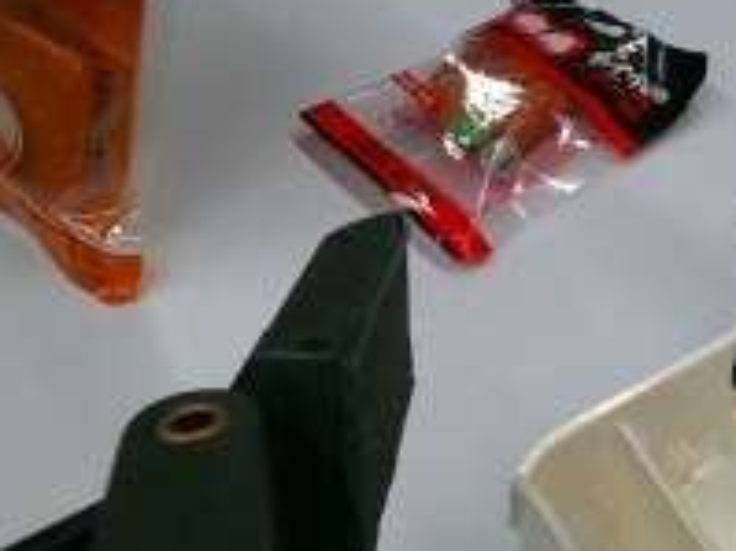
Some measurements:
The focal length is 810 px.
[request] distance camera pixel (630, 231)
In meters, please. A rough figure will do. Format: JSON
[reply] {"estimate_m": 0.30}
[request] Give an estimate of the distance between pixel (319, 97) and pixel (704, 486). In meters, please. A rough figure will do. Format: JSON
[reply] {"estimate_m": 0.24}
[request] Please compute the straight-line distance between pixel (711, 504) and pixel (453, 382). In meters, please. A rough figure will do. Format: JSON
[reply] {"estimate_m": 0.09}
